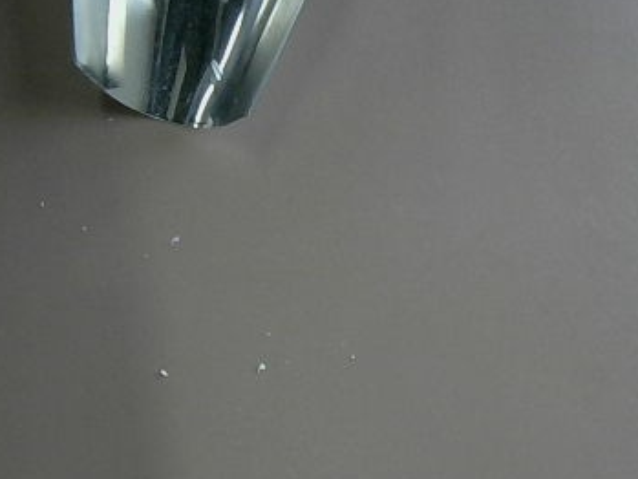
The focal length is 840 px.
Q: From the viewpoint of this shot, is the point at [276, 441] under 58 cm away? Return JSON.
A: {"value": true}
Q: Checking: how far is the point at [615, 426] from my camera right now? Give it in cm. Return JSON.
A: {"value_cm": 35.8}
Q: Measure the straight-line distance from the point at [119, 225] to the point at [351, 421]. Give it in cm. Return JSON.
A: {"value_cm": 12.5}
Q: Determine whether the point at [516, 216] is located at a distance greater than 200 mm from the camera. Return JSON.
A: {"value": true}
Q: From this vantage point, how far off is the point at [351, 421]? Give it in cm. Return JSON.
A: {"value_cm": 36.0}
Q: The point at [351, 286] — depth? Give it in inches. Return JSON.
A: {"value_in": 13.9}
